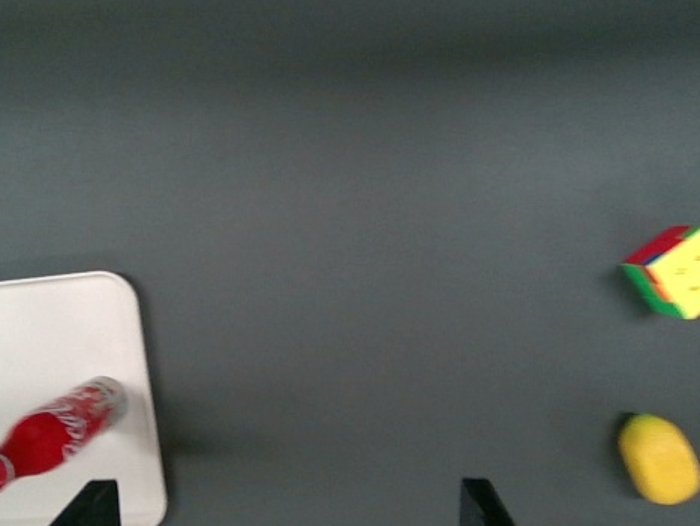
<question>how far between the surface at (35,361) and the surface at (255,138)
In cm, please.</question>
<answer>30.2 centimeters</answer>
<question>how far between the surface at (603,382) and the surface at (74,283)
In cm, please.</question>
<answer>50.6 centimeters</answer>
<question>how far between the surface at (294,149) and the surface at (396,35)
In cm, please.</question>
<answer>13.5 centimeters</answer>
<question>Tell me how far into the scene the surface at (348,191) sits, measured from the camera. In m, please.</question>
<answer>0.534 meters</answer>
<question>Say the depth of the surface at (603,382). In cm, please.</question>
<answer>54.4 centimeters</answer>
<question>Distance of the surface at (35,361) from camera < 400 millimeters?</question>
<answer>no</answer>
